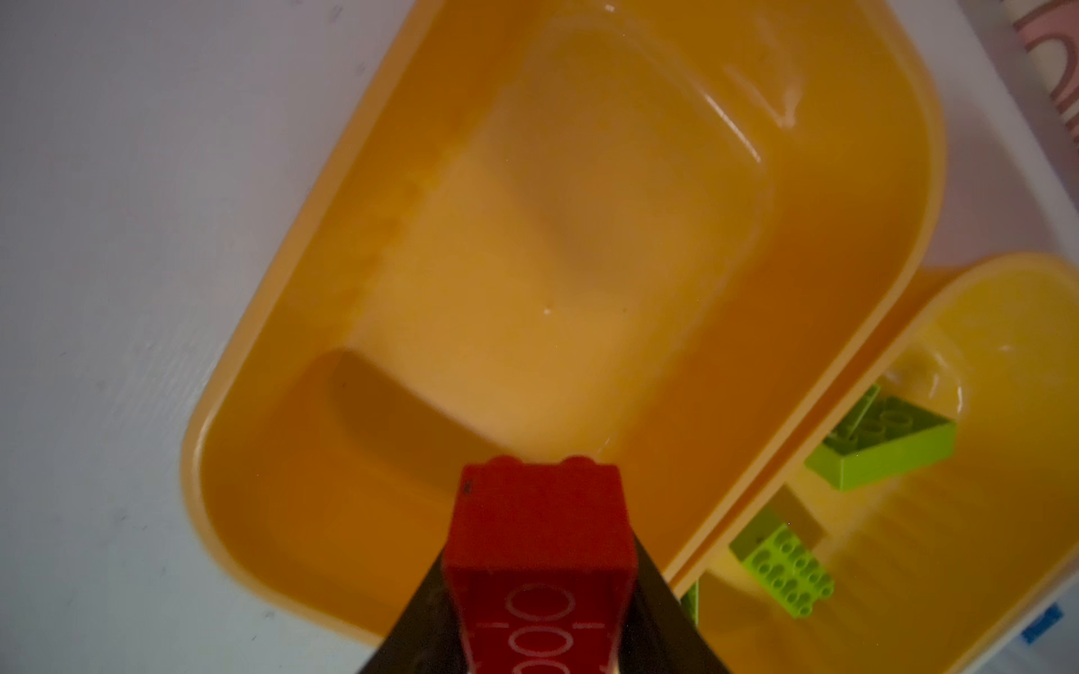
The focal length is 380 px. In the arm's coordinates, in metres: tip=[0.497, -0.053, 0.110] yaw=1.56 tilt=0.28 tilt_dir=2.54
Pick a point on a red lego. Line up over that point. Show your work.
Red lego: at (541, 553)
Spot straight below the gripper: (540, 549)
Gap right in the picture: about -0.003 m
Gap up in the picture: about 0.024 m
Picture right, in the arm's axes = (cos(yaw), sin(yaw)) = (cos(1.56), sin(1.56)) = (0.011, 1.000)
Picture up, in the arm's axes = (-sin(yaw), cos(yaw)) = (-1.000, 0.011)
Move = gap right * picture right + gap up * picture up = -0.003 * (0.011, 1.000) + 0.024 * (-1.000, 0.011) = (-0.024, -0.003) m
Goal = tip + move = (0.497, -0.053) + (-0.024, -0.003) = (0.473, -0.056) m
Length of the move = sqrt((-0.024)^2 + (-0.003)^2) = 0.024 m
Lined up before the move (within 0.02 m)? 0.024 >= 0.02, so no
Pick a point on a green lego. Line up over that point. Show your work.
Green lego: at (770, 551)
Spot straight below the gripper: (540, 549)
Gap right in the picture: about 0.138 m
Gap up in the picture: about -0.086 m
Picture right, in the arm's axes = (cos(yaw), sin(yaw)) = (cos(1.56), sin(1.56)) = (0.011, 1.000)
Picture up, in the arm's axes = (-sin(yaw), cos(yaw)) = (-1.000, 0.011)
Move = gap right * picture right + gap up * picture up = 0.138 * (0.011, 1.000) + (-0.086) * (-1.000, 0.011) = (0.088, 0.137) m
Goal = tip + move = (0.497, -0.053) + (0.088, 0.137) = (0.585, 0.084) m
Length of the move = sqrt(0.088^2 + 0.137^2) = 0.163 m
Lined up before the move (within 0.02 m)? 0.163 >= 0.02, so no
